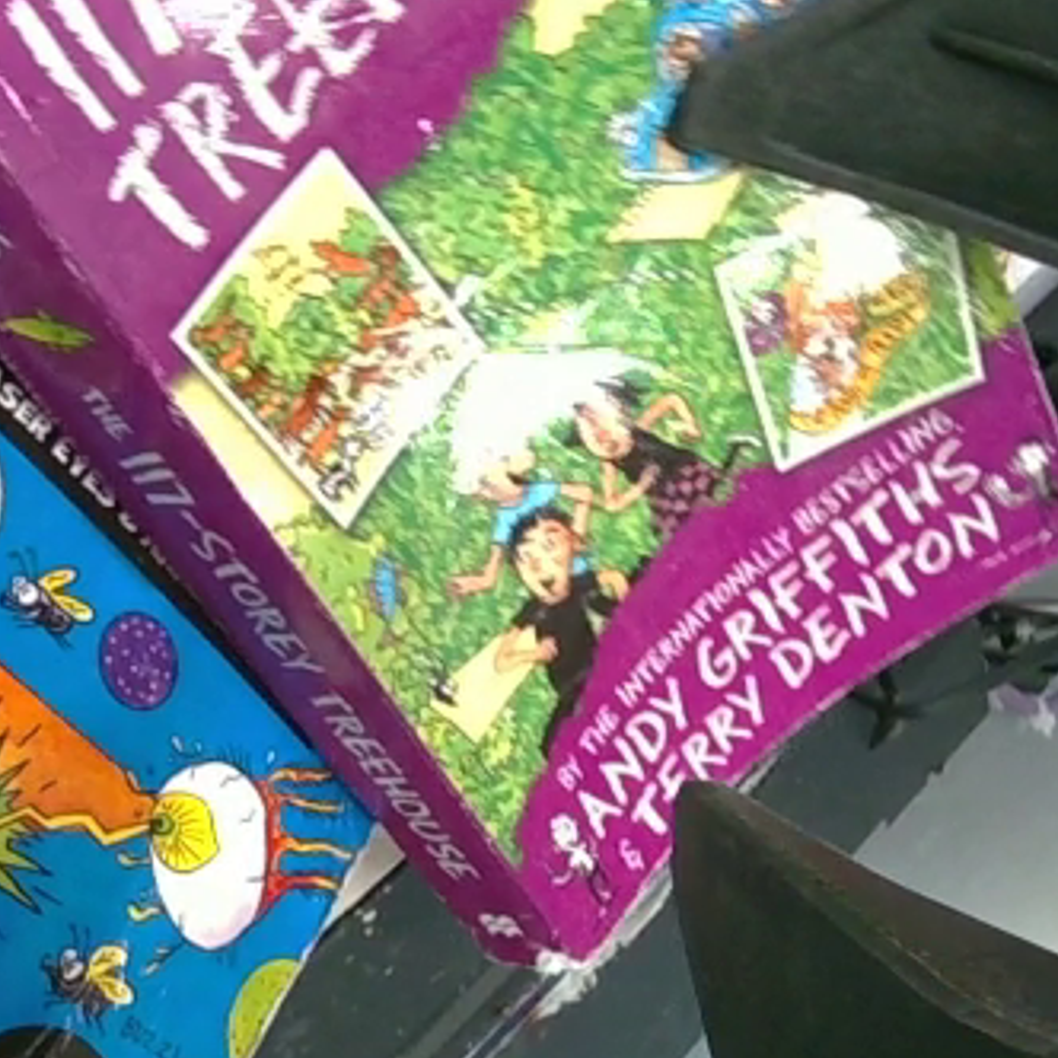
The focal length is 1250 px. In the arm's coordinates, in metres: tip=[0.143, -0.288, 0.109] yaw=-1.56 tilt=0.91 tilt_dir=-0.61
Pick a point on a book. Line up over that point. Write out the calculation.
Book: pixel (568, 444)
Where the gripper would land: (146, 742)
Gap right in the image ≈ 0.067 m
Gap up in the image ≈ 0.041 m
Image right, in the arm's axes = (cos(yaw), sin(yaw)) = (cos(-1.56), sin(-1.56)) = (0.011, -1.000)
Image up, in the arm's axes = (-sin(yaw), cos(yaw)) = (1.000, 0.011)
Move = gap right × image right + gap up × image up = 0.067 × (0.011, -1.000) + 0.041 × (1.000, 0.011) = (0.042, -0.067) m
Goal = tip + move = (0.143, -0.288) + (0.042, -0.067) = (0.185, -0.355) m
Distance to move = √(0.042² + (-0.067)²) = 0.079 m
Already lined up (within 0.02 m)? 0.079 ≥ 0.02, so no
